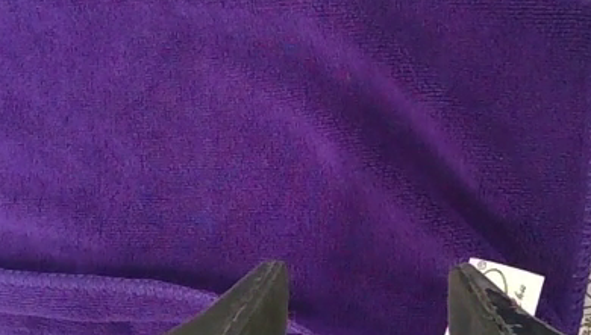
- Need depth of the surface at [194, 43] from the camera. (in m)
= 0.242
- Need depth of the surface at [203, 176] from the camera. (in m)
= 0.242
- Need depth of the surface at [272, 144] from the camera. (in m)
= 0.233
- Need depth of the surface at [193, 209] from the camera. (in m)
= 0.243
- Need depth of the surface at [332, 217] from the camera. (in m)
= 0.225
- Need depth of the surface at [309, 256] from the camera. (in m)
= 0.228
